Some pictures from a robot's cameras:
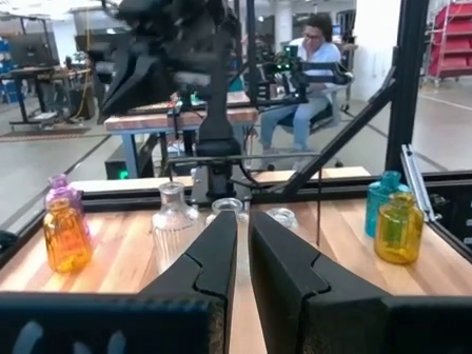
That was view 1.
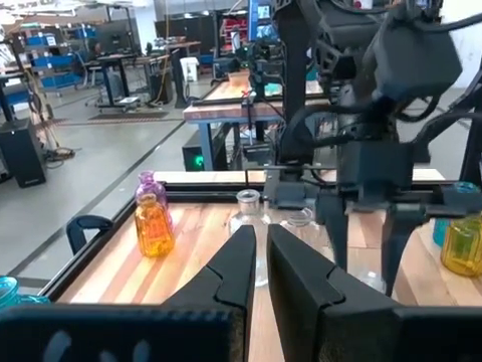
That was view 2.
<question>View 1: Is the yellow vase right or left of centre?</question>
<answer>Right</answer>
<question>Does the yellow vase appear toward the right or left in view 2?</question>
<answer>Left</answer>
